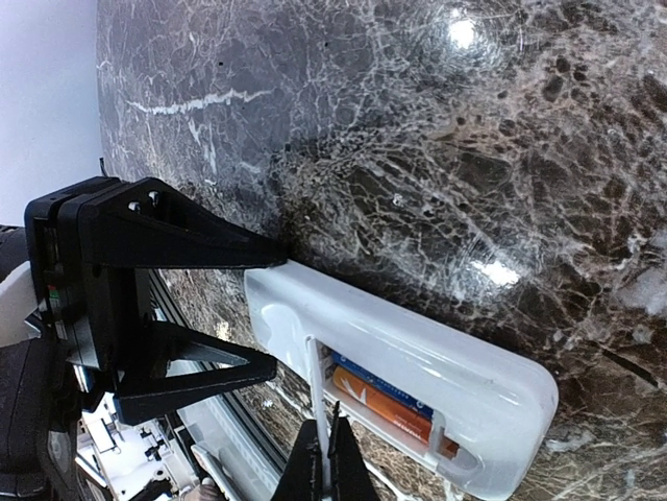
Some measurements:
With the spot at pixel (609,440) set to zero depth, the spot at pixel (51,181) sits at 47.3 cm.
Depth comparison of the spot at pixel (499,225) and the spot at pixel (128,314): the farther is the spot at pixel (128,314).
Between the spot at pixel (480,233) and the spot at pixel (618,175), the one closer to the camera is the spot at pixel (618,175).
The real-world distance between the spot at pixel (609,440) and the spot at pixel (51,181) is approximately 78.2 cm.
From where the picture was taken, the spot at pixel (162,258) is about 11.7 cm away.
